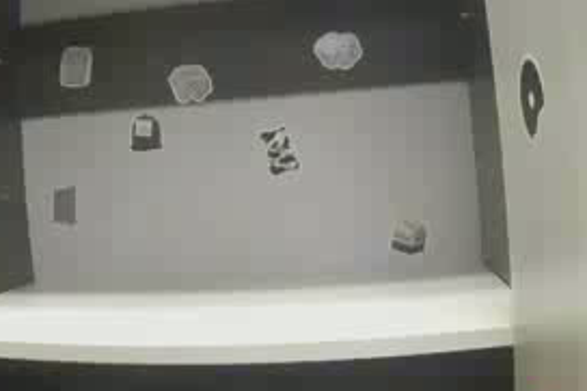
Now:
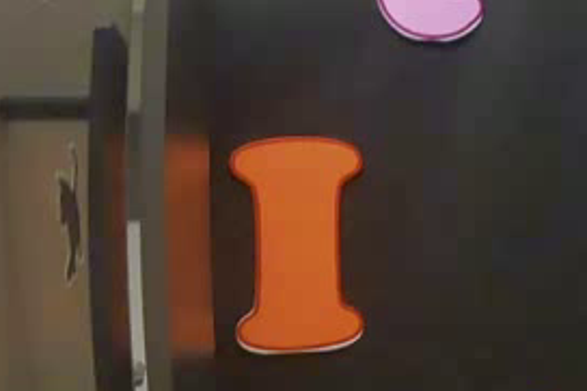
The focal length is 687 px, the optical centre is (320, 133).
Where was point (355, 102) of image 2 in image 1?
out of view
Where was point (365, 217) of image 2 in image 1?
out of view
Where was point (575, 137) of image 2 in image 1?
out of view
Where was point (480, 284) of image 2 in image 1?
out of view
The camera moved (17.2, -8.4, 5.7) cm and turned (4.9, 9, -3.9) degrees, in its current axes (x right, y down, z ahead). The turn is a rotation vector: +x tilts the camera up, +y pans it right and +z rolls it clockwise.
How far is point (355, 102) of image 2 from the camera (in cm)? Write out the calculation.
In image 1: out of view, so can't triangulate
Estimated depth ≈ 82.3 cm
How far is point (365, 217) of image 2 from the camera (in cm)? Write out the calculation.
In image 1: out of view, so can't triangulate
Estimated depth ≈ 81.0 cm
